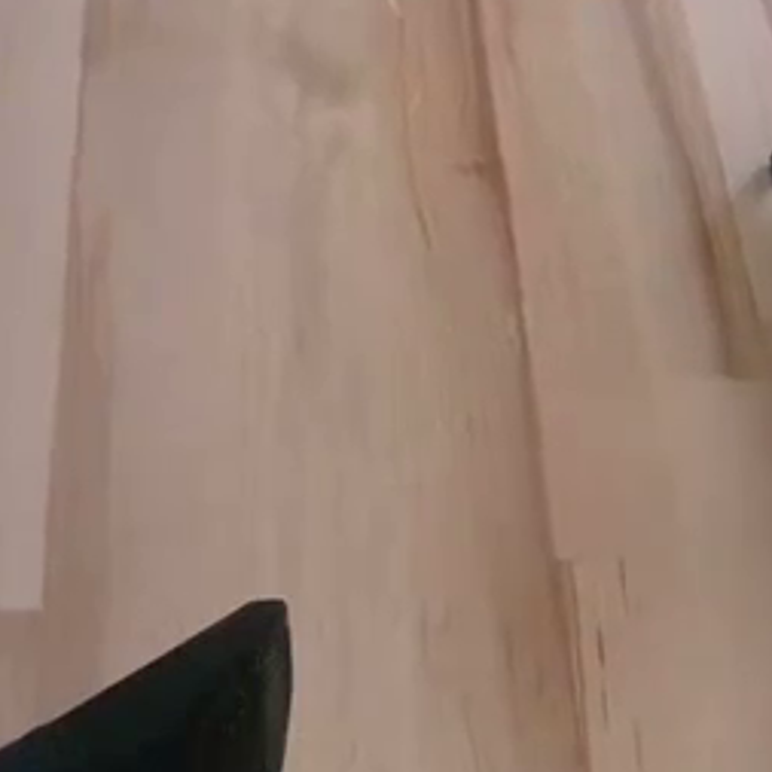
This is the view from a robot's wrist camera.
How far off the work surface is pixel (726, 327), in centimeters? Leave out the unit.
0.0

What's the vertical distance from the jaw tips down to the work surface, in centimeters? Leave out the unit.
15.8

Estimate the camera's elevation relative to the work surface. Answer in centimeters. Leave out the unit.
25.7

